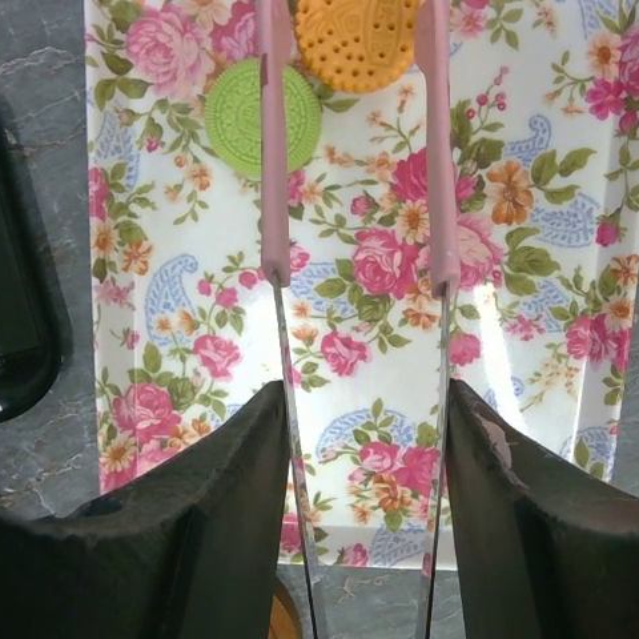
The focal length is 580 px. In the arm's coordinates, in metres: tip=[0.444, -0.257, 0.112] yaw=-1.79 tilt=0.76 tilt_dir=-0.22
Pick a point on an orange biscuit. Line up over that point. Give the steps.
Orange biscuit: pixel (354, 36)
Spot straight below the gripper: (367, 339)
Error right in the image ≈ -0.004 m
Error up in the image ≈ 0.116 m
Image right, in the arm's axes = (cos(yaw), sin(yaw)) = (cos(-1.79), sin(-1.79)) = (-0.217, -0.976)
Image up, in the arm's axes = (-sin(yaw), cos(yaw)) = (0.976, -0.217)
Move = error right × image right + error up × image up = -0.004 × (-0.217, -0.976) + 0.116 × (0.976, -0.217) = (0.114, -0.021) m
New position = tip + move = (0.444, -0.257) + (0.114, -0.021) = (0.558, -0.278) m
Distance to move = √(0.114² + (-0.021)²) = 0.116 m
Lined up already (within 0.02 m)? 0.116 ≥ 0.02, so no
